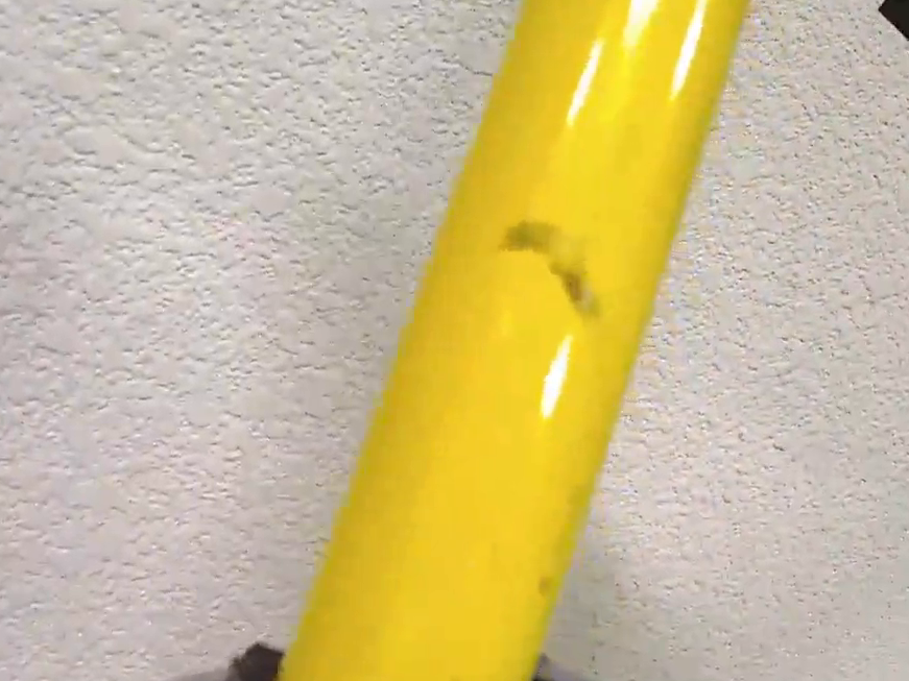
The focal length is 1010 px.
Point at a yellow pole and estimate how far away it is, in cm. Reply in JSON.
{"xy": [570, 168], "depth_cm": 10.6}
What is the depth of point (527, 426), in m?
0.104
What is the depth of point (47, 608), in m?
0.282
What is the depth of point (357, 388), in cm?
30.4
